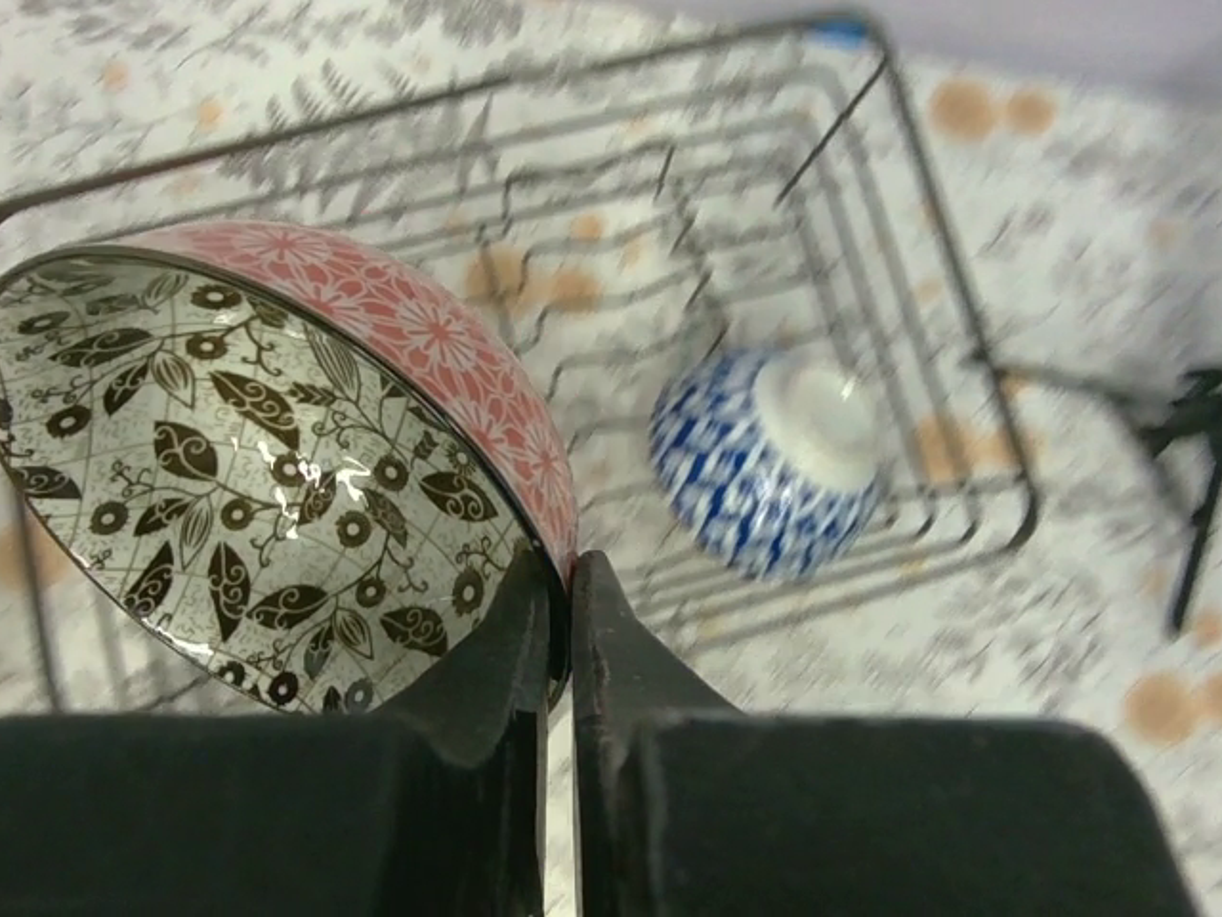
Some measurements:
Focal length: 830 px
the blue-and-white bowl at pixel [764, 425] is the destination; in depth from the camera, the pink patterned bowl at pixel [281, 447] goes farther
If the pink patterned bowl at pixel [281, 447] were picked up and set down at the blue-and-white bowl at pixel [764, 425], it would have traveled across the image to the right.
